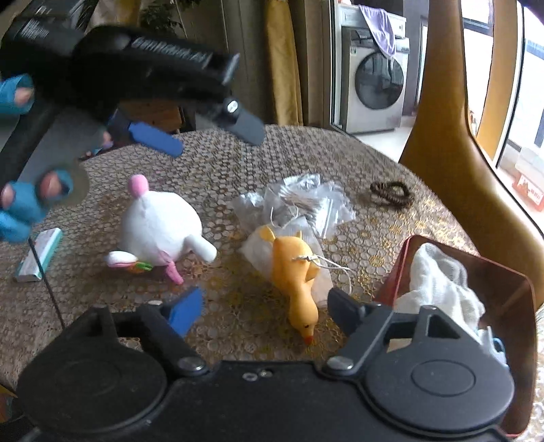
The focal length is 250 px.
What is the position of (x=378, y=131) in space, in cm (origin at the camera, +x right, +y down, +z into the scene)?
(86.8, -78.2, 173.4)

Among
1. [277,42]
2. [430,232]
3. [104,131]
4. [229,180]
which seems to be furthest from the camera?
[277,42]

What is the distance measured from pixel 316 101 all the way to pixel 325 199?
4.460 feet

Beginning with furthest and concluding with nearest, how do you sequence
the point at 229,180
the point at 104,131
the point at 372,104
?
the point at 372,104 → the point at 229,180 → the point at 104,131

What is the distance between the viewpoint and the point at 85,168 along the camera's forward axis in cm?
56.5

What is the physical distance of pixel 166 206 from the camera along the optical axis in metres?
0.27

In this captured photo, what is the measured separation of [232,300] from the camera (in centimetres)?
26.1

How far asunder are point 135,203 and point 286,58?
1.43 metres

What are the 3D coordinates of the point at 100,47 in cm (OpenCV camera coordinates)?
(-7.7, -8.5, 7.3)

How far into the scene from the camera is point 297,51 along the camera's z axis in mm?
1253

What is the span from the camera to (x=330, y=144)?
50.4 cm

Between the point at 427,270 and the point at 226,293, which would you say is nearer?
the point at 427,270

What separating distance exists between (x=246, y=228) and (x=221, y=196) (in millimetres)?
91

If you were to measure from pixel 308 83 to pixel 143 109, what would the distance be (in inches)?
41.90

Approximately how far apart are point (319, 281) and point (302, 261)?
0.03 meters

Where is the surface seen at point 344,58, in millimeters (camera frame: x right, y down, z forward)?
(483, -1089, 1274)

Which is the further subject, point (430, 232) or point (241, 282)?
point (430, 232)

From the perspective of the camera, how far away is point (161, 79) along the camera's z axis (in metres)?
0.09

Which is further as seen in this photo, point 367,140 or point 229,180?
point 367,140

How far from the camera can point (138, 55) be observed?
0.08 metres

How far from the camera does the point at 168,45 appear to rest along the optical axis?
8.3cm

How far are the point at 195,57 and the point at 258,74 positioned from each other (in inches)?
63.56

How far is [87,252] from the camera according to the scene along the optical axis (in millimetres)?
328
